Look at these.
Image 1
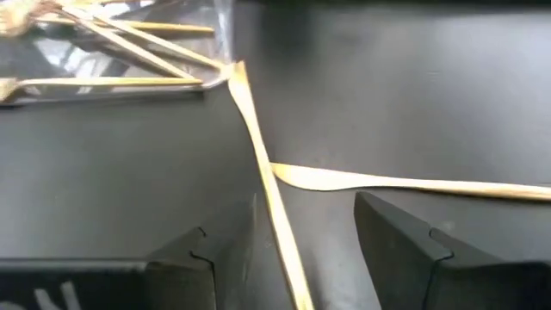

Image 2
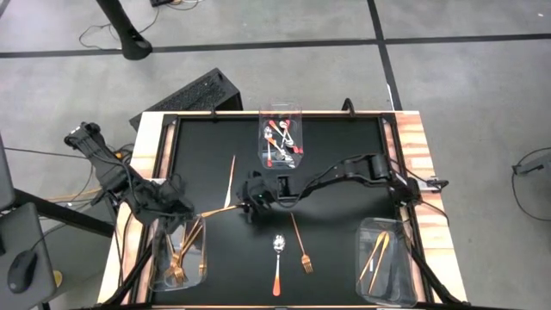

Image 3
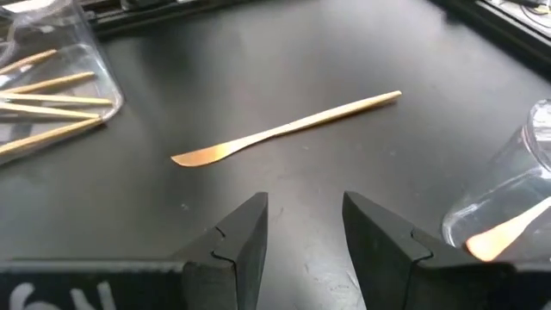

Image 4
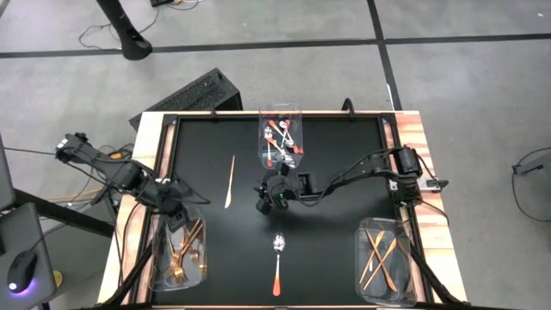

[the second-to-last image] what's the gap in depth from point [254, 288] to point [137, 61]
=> It's 9.6 inches farther away.
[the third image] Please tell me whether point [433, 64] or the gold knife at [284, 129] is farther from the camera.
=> point [433, 64]
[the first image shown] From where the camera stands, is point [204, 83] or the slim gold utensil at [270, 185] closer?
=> The slim gold utensil at [270, 185] is the nearer one.
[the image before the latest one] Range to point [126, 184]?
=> 9.2 inches from the camera.
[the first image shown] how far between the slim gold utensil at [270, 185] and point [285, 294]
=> Roughly 2.5 inches in a straight line.
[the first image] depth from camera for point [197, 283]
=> Looks like 2.0 inches.
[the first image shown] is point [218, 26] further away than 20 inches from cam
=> Nope.
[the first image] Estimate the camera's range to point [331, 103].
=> Estimated at 8.7 inches.
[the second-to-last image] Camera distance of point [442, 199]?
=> About 8.7 inches from the camera.
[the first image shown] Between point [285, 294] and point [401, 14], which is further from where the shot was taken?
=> Point [401, 14] is the more distant one.
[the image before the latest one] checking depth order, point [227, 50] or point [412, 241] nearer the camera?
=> Point [412, 241].
